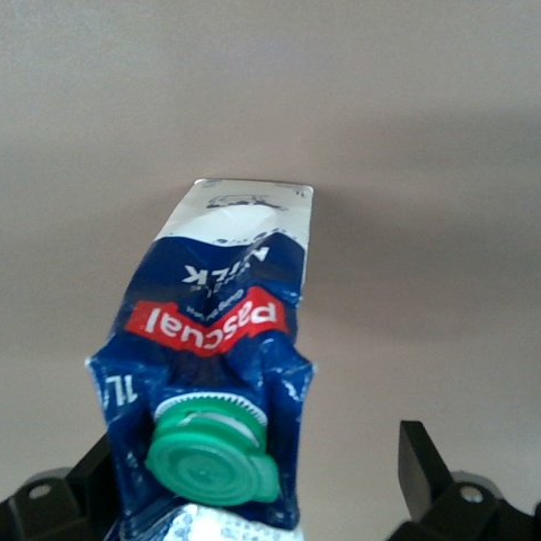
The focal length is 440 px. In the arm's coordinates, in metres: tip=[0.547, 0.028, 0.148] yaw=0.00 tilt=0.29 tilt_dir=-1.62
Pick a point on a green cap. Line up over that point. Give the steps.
Green cap: pixel (212, 462)
Spot straight below the gripper: (275, 431)
Gap right in the image ~ -0.012 m
Gap up in the image ~ 0.033 m (as if seen from straight overhead; perspective puts the point's pixel below the landing spot)
Image right, in the arm's axes = (cos(yaw), sin(yaw)) = (cos(0.00), sin(0.00)) = (1.000, 0.000)
Image up, in the arm's axes = (-sin(yaw), cos(yaw)) = (0.000, 1.000)
Move = gap right * image right + gap up * image up = -0.012 * (1.000, 0.000) + 0.033 * (0.000, 1.000) = (-0.012, 0.033) m
New position = tip + move = (0.547, 0.028) + (-0.012, 0.033) = (0.535, 0.061) m
Distance to move = sqrt((-0.012)**2 + 0.033**2) = 0.035 m
Already lined up (within 0.02 m)? 0.035 >= 0.02, so no
